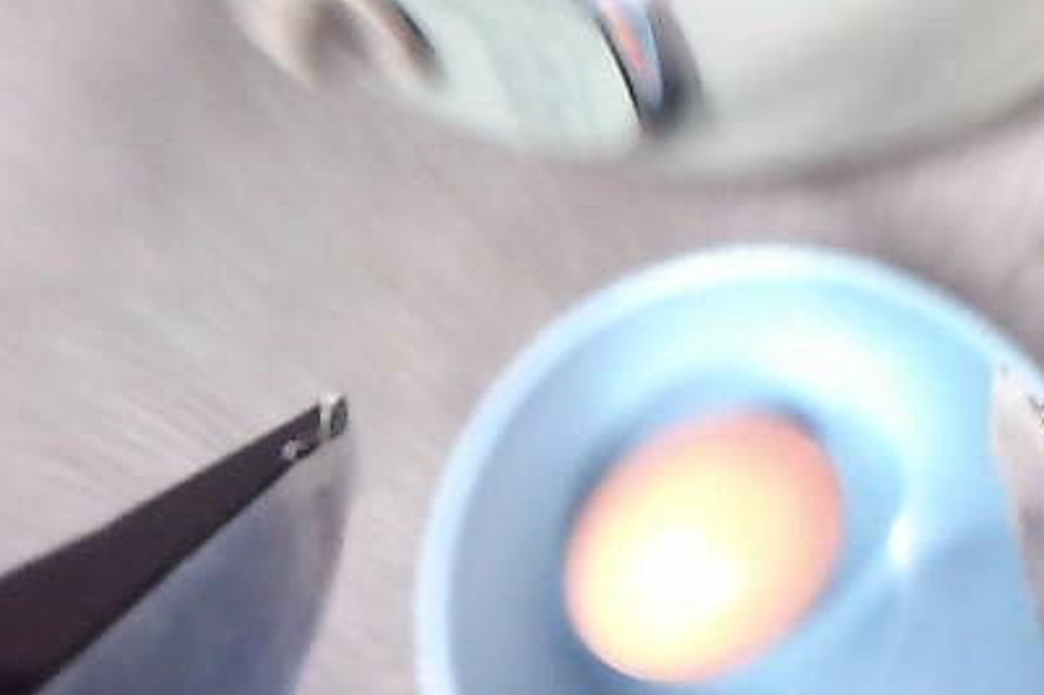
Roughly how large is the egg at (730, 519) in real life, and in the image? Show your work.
Physical size ≈ 5.9 cm
Edge pixels: (596, 654), (812, 438)
Size in pixels = sqrt((812 - 596)^2 + (654 - 438)^2) = 305 px
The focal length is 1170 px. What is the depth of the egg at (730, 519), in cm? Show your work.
Distance = focal length * physical size / size in pixels = 1170 * 5.9 / 305 = 22.6 cm
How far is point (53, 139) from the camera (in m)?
0.302
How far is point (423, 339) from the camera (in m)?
0.276
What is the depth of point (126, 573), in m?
0.089
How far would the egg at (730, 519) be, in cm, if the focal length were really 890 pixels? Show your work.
Distance = focal length * physical size / size in pixels = 890 * 5.9 / 305 = 17.2 cm
